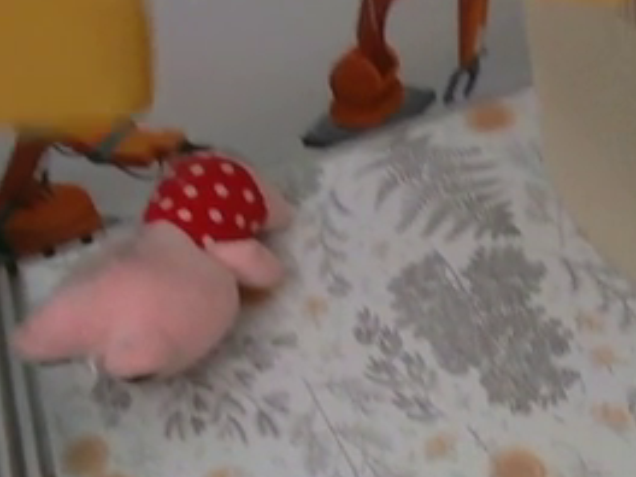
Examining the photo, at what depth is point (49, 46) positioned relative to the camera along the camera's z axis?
10.0 centimetres

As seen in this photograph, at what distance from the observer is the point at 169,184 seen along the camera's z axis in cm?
66.3

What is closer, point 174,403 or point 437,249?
point 174,403

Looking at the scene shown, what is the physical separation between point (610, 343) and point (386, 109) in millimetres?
347

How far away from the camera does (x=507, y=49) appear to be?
0.845 m

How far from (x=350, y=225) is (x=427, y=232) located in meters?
0.058

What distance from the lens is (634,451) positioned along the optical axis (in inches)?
20.18

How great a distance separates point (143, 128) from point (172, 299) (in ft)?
0.806

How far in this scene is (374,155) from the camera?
753 mm

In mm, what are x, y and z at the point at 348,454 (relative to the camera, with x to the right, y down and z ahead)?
(18, 127, 554)

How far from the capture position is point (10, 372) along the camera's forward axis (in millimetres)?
661

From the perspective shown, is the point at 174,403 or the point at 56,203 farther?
the point at 56,203

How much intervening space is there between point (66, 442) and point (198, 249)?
0.147 meters

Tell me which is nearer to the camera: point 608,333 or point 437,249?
point 608,333

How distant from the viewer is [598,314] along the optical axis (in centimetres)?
59.1

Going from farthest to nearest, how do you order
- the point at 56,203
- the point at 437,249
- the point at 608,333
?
the point at 56,203 → the point at 437,249 → the point at 608,333

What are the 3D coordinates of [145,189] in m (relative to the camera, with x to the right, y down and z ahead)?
(-0.140, -0.039, 0.821)

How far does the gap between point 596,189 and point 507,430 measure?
163 millimetres

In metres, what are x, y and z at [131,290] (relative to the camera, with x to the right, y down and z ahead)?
(-0.108, 0.032, 0.578)

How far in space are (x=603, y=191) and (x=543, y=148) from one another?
0.109 meters

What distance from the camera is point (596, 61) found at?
0.510 meters

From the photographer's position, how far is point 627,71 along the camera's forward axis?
0.488 metres

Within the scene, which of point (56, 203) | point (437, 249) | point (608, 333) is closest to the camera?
point (608, 333)
